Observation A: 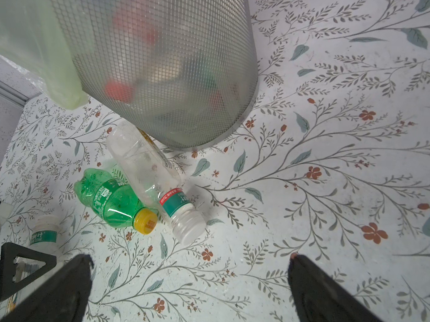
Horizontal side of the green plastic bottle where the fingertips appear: right
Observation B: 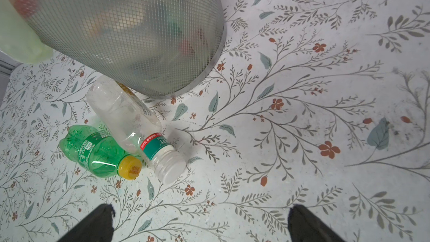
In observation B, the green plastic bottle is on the left.
